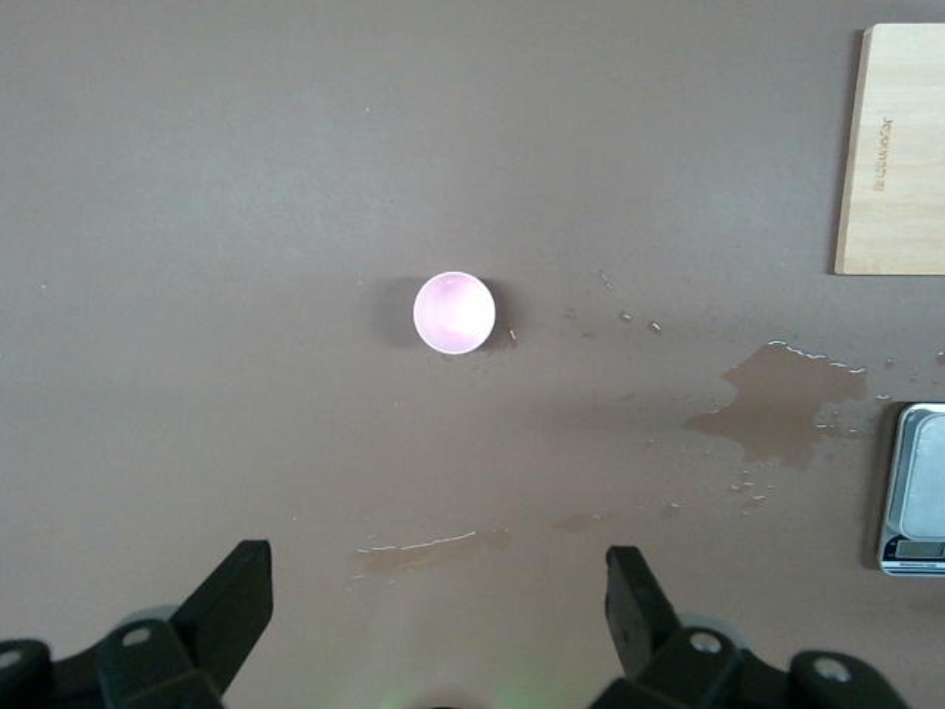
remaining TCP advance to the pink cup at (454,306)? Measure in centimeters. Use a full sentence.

The pink cup at (454,306) lies ahead of the gripper tips, along the gripper axis, by 43.2 centimeters.

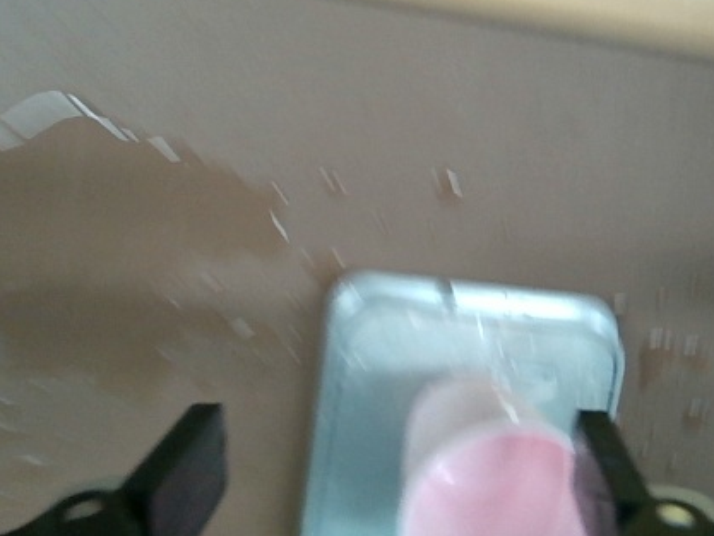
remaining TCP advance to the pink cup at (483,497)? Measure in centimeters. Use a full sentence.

The pink cup at (483,497) lies ahead of the gripper tips, along the gripper axis, by 5.3 centimeters.

